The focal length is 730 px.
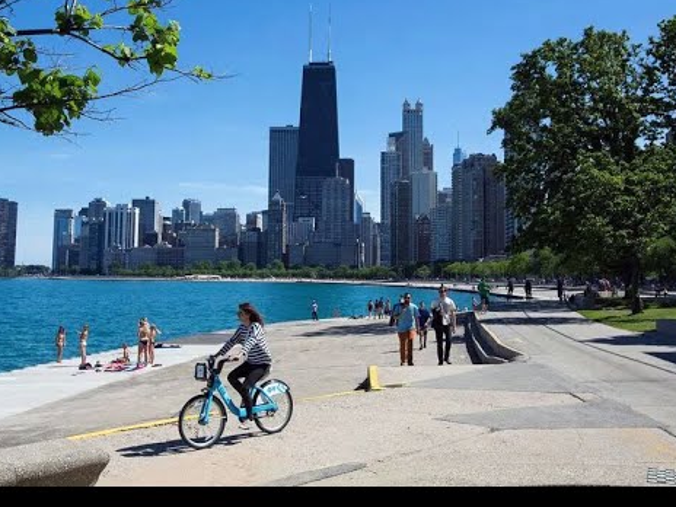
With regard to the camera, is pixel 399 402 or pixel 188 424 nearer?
pixel 188 424

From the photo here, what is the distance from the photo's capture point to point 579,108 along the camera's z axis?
41663 millimetres

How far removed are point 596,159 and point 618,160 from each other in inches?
94.9

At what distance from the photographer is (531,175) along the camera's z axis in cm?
4319

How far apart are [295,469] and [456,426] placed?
299 centimetres

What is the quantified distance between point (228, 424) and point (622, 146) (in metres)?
36.6

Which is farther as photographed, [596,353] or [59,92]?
[596,353]

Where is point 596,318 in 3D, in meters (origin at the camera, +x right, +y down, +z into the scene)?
(12.40, 3.11, 34.77)

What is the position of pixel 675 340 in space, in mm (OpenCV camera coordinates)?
(10723, 2757, 22987)

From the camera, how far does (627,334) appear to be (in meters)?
25.9

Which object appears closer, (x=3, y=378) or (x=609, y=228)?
(x=3, y=378)

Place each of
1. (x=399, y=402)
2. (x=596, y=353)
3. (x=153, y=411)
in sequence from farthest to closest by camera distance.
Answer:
1. (x=596, y=353)
2. (x=153, y=411)
3. (x=399, y=402)

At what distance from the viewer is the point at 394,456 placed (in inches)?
333

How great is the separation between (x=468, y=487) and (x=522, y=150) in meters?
37.8

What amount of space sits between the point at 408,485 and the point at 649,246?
29315mm

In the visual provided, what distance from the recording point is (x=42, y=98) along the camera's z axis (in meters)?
5.68

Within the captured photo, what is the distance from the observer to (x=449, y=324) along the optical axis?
19.6 meters

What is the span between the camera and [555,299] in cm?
6738

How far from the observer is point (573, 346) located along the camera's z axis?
886 inches

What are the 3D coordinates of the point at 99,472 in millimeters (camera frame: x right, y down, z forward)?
(-2286, 2104, 7217)

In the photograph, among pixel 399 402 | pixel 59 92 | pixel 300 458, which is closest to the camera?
pixel 59 92

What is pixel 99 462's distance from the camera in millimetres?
7141

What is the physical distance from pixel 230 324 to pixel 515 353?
55.4m
